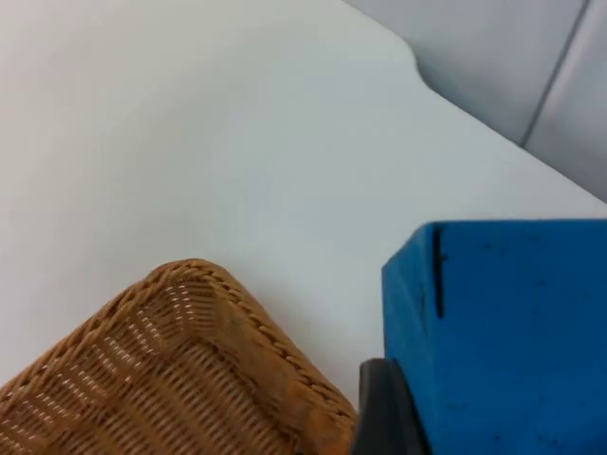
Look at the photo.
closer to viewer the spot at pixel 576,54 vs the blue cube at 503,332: the blue cube at 503,332
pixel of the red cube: no red cube in view
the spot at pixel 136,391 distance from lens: 39.4 cm
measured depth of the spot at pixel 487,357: 8.5 cm
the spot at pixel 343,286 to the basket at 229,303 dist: 10.2 cm
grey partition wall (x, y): 531,66
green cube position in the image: green cube not visible
